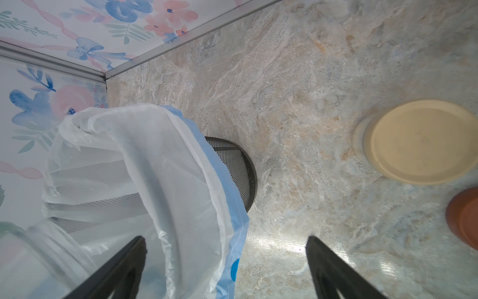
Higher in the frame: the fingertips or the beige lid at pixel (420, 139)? the beige lid at pixel (420, 139)
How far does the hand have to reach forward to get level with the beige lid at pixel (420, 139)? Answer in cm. 9.5 cm
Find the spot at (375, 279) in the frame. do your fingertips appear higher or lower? higher
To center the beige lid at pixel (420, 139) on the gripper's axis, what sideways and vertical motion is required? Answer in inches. right by 7.6 in, up by 0.8 in
